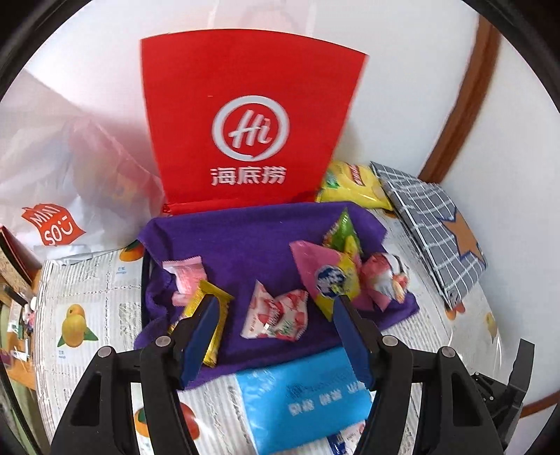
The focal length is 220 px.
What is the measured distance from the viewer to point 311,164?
272 millimetres

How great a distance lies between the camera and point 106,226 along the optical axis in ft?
0.689

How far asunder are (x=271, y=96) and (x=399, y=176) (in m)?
0.435

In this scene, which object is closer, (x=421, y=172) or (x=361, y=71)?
(x=361, y=71)

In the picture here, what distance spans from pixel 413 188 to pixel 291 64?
45.4 centimetres

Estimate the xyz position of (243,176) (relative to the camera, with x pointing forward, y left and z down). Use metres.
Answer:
(0.264, 0.043, -0.086)

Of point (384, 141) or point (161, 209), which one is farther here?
point (384, 141)

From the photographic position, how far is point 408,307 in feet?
0.804

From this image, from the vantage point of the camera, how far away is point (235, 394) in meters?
0.190

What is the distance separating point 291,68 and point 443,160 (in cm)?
57.0

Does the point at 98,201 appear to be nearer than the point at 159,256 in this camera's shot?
Yes

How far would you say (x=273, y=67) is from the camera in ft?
0.514

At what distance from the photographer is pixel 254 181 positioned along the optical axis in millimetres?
275

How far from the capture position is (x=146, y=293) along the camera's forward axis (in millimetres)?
210

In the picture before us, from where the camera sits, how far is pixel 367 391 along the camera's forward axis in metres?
0.158

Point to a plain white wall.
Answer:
[403,87]

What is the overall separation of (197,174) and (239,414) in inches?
11.24

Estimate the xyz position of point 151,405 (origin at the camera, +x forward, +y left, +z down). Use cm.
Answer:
(4.1, 3.7, 4.7)
